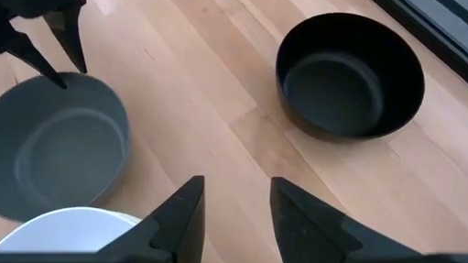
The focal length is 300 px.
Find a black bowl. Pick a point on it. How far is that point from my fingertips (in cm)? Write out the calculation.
Where the fingertips would meet: at (245, 189), depth: about 10.9 cm
Black bowl: at (349, 72), depth: about 38.5 cm
Ahead = object depth - fingertip depth = 38.5 - 10.9 = 27.6 cm
Right of the fingertips: about 16.3 cm
Down from the fingertips: about -10.6 cm
Total distance = sqrt(ahead^2 + right^2 + down^2) = sqrt(27.6^2 + 16.3^2 + (-10.6)^2) = 33.8 cm
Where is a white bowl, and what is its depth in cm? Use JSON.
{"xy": [74, 229], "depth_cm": 21.5}
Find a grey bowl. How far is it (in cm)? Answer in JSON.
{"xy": [49, 141], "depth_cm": 35.5}
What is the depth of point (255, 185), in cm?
33.6
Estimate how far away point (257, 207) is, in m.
0.33
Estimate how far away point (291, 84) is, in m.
0.38
